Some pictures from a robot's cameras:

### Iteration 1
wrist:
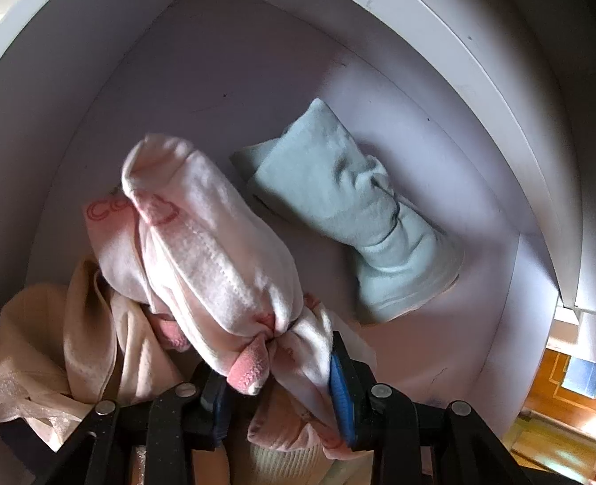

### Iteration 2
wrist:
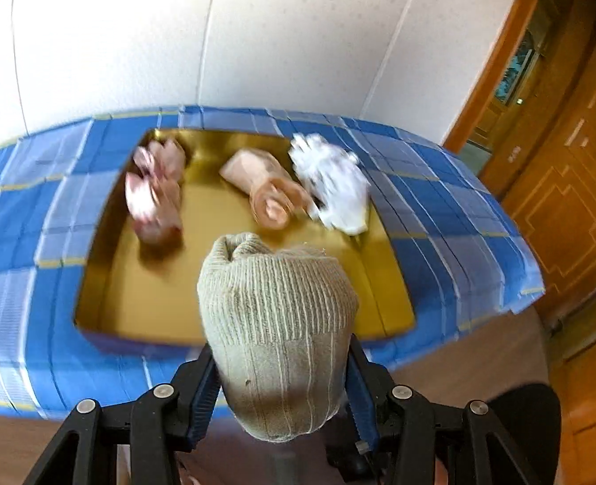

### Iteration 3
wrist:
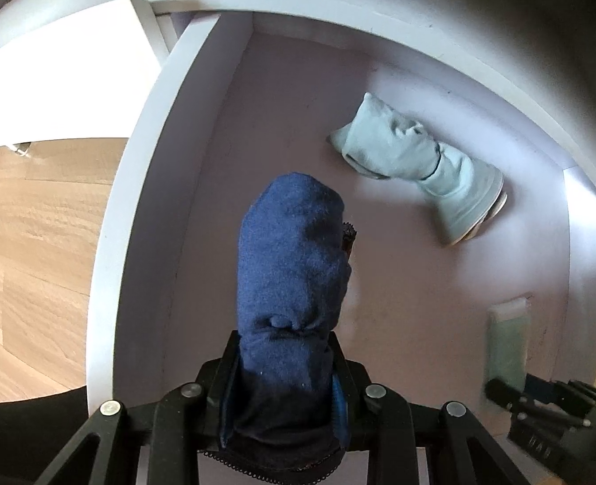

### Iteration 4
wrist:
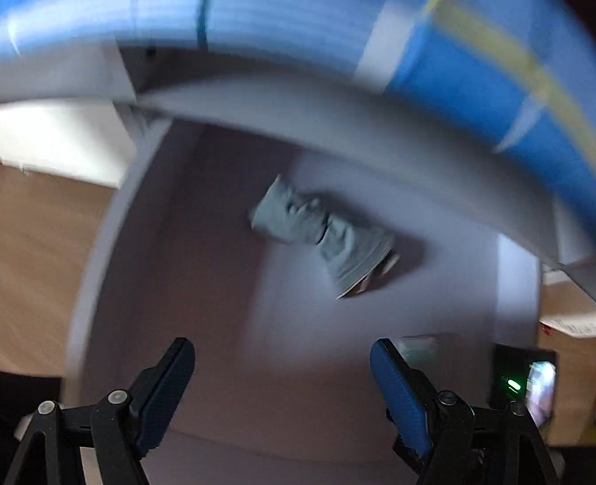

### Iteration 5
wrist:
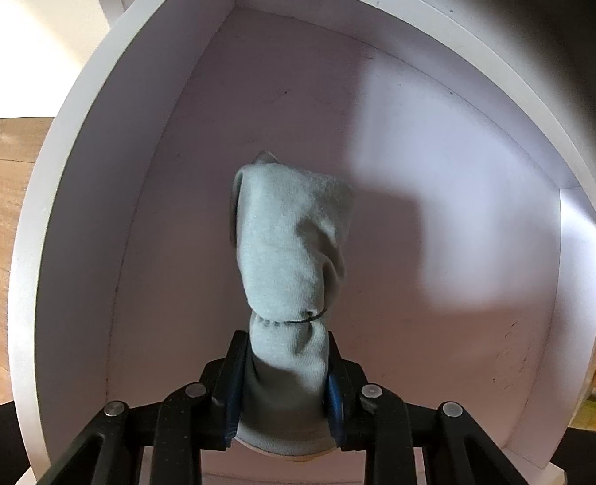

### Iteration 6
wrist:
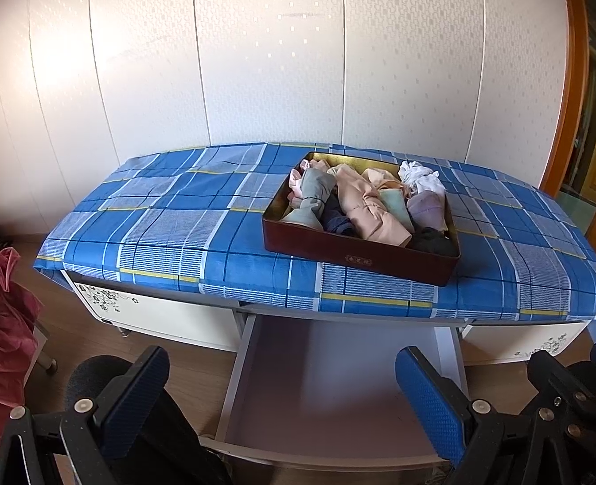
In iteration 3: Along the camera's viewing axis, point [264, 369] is 2.9 inches out.
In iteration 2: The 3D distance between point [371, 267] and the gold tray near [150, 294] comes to 9.1 inches.
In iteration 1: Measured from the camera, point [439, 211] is 8.6 inches away.
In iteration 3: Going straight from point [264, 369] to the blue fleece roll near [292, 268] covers 1.2 inches.
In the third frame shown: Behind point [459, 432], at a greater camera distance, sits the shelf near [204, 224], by 3.2 inches.
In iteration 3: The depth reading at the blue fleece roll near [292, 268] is 3.1 inches.
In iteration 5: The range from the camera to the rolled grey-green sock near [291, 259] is 3.5 inches.
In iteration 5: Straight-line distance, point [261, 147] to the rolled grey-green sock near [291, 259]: 2.7 inches.
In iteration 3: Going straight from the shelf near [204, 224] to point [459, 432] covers 5.2 inches.
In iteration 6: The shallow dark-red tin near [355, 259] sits 14.0 inches from the camera.
